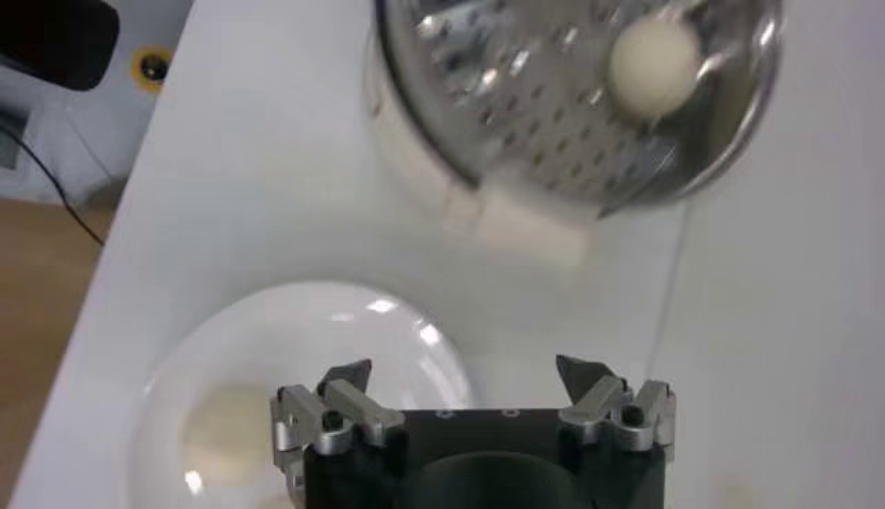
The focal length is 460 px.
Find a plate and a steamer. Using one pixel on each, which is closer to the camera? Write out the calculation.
Plate: pixel (297, 367), depth ≈ 43.1 cm
Steamer: pixel (555, 96), depth ≈ 36.0 cm
Depths: 36.0 < 43.1
Closer to the camera: steamer
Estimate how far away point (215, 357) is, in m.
0.404
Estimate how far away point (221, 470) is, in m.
0.411
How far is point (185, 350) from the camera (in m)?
0.392
